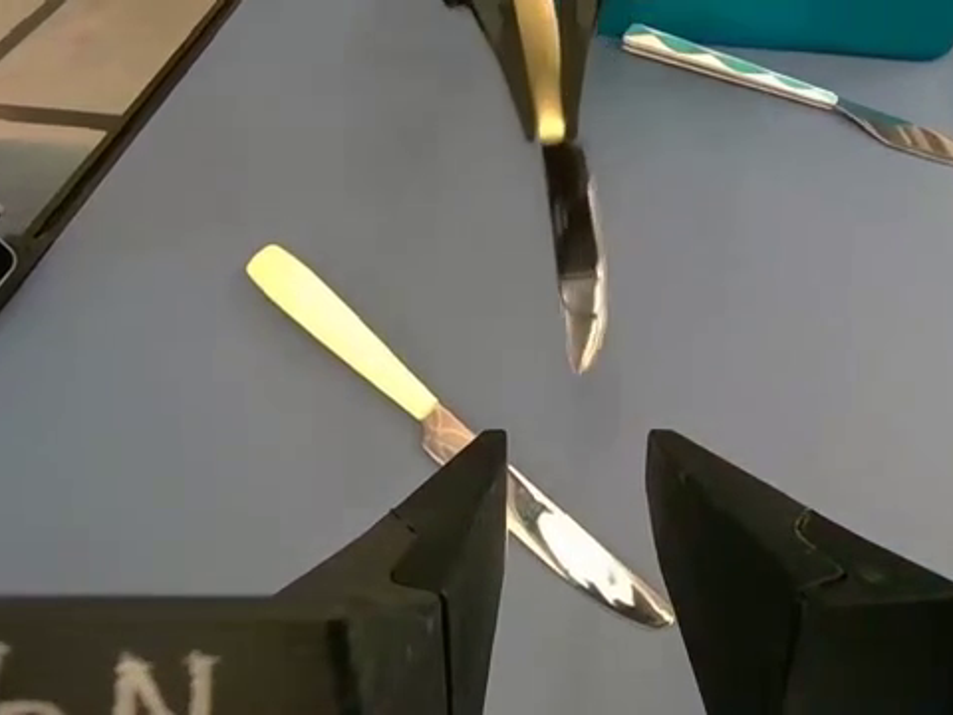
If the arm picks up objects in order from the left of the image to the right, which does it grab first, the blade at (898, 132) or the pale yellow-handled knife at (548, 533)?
The pale yellow-handled knife.
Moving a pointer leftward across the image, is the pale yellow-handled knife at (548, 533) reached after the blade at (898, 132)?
Yes.
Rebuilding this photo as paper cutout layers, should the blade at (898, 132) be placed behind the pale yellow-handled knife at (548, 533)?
Yes.
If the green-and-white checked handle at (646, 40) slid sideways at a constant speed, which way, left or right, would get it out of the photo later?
Left.
